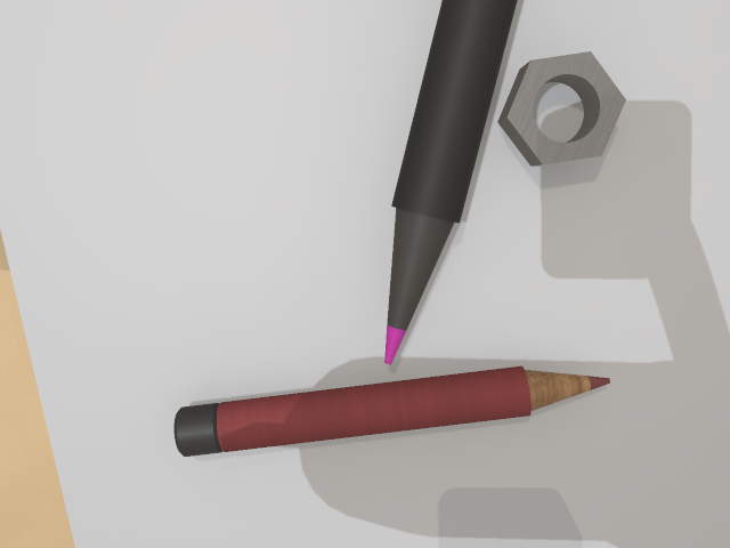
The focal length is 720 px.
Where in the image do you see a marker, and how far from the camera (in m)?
(373, 409), 0.187 m

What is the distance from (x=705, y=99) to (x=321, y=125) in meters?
0.102

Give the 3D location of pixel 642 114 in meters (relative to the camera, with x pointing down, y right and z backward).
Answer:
(-0.042, 0.074, -0.191)

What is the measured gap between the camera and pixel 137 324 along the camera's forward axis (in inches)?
7.81

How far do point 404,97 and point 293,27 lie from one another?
0.113 ft

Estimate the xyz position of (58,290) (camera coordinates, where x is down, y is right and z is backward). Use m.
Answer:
(0.005, -0.084, -0.197)

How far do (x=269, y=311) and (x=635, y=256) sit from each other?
10.1 centimetres

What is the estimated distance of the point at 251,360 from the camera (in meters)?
0.199

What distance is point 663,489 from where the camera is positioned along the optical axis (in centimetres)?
20.3

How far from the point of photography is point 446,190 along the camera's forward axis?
17.6 cm

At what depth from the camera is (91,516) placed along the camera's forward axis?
0.673 ft

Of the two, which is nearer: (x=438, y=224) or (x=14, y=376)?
(x=438, y=224)

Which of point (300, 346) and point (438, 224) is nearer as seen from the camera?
point (438, 224)

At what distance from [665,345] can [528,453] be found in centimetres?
4.8

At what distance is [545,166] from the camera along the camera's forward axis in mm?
193

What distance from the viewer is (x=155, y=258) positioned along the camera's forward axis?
196 mm

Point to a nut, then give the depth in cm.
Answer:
(592, 98), 18.2 cm

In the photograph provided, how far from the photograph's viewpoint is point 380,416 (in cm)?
18.7
